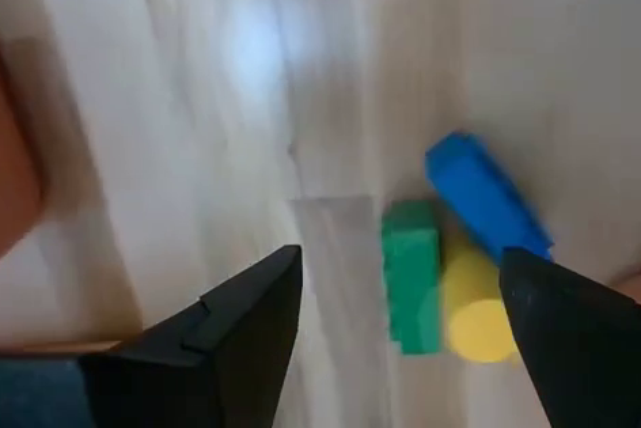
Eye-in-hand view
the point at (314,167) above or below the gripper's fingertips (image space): above
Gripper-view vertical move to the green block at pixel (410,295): down
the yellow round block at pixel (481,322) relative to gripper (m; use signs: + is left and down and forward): (-0.033, 0.047, 0.040)
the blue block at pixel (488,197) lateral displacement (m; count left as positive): -0.038
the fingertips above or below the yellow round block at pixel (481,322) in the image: above
